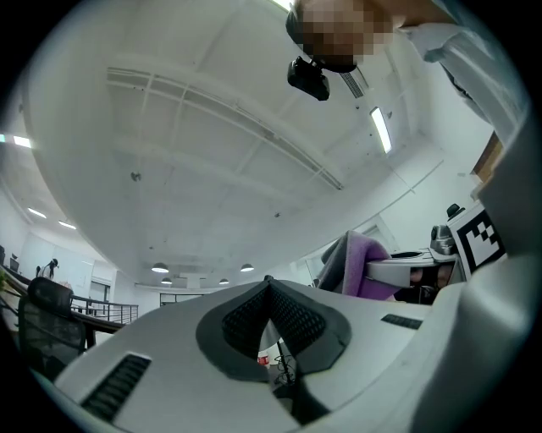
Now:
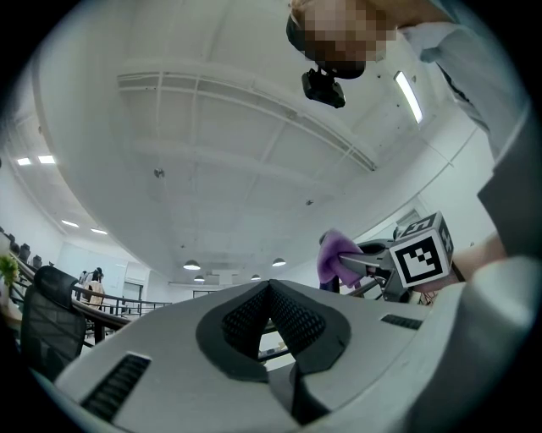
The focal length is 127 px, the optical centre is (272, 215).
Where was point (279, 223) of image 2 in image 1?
[250, 231]
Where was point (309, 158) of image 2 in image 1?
[281, 175]
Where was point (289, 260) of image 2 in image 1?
[256, 265]
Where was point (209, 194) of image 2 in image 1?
[182, 198]
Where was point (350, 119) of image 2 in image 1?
[323, 144]
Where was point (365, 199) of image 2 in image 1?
[329, 214]
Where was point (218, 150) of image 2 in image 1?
[195, 159]
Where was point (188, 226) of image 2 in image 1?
[158, 227]
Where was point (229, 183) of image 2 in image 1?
[203, 190]
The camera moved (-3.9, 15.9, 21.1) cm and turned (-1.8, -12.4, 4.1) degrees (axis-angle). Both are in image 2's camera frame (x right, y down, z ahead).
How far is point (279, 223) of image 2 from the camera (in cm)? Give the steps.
Match in image 1: (250, 231)
Lens distortion: small
Without the rotation = (250, 231) rotated by (1.8, 12.4, -4.1) degrees = (279, 227)
Parallax in y = 227 - 223 = 4 px, too small to triangulate
Depth ≈ 456.9 cm
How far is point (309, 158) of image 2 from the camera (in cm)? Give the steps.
Match in image 1: (281, 175)
Lens distortion: small
Without the rotation = (281, 175) rotated by (1.8, 12.4, -4.1) degrees = (306, 167)
Parallax in y = 167 - 158 = 9 px, too small to triangulate
Depth ≈ 264.1 cm
